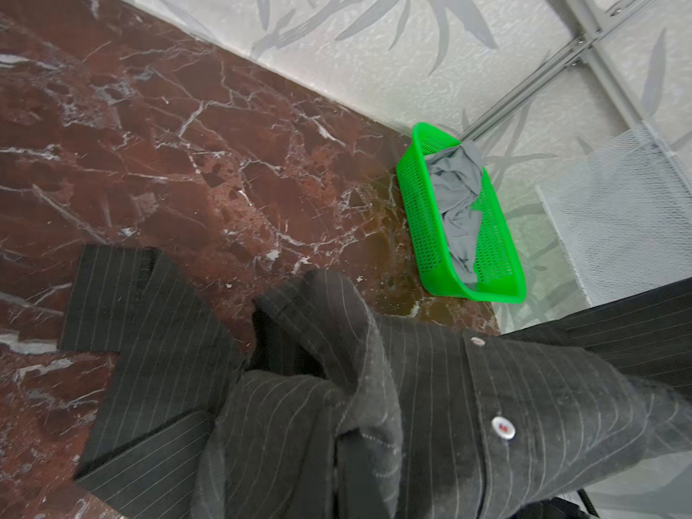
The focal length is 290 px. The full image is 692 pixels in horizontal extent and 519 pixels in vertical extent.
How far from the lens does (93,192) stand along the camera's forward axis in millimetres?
319

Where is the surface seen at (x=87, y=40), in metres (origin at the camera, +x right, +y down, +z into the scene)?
(-0.345, -0.273, 0.376)

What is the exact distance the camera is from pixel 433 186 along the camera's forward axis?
26.64 inches

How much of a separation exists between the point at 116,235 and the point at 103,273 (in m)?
0.04

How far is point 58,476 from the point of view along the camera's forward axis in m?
0.23

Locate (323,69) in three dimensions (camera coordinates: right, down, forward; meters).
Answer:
(-0.049, -0.382, 0.623)

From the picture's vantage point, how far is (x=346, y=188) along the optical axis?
566 millimetres

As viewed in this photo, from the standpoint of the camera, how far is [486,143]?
0.83 m

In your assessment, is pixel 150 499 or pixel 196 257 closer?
pixel 150 499

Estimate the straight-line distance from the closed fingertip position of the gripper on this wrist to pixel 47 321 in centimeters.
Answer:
32.1

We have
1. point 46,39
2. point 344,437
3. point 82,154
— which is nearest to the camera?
point 344,437

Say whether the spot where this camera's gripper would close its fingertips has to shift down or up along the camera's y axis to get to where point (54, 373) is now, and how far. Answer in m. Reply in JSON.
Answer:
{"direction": "down", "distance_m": 0.045}

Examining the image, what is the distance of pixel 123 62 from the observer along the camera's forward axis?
39.4 centimetres

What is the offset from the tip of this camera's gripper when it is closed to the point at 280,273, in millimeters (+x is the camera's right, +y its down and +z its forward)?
(-91, -32, 322)

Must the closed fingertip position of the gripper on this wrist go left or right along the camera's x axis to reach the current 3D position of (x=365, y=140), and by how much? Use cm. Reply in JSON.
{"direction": "right", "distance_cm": 4.7}

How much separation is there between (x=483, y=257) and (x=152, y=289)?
0.67 m

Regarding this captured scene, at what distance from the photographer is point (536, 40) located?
0.65 m

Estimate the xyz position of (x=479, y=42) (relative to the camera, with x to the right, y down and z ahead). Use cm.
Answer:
(28.6, -43.6, 63.2)

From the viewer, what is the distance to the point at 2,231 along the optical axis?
0.870 ft

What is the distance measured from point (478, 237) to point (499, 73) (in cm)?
37.2

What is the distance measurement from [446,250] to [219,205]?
37.1 cm

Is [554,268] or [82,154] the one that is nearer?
[82,154]

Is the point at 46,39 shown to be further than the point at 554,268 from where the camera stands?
No

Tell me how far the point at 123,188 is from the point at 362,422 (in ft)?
1.28

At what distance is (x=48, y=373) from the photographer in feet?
0.82

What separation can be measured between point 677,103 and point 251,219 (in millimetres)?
780

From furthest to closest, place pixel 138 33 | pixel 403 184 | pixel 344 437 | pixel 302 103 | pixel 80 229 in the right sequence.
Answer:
pixel 403 184, pixel 302 103, pixel 138 33, pixel 80 229, pixel 344 437
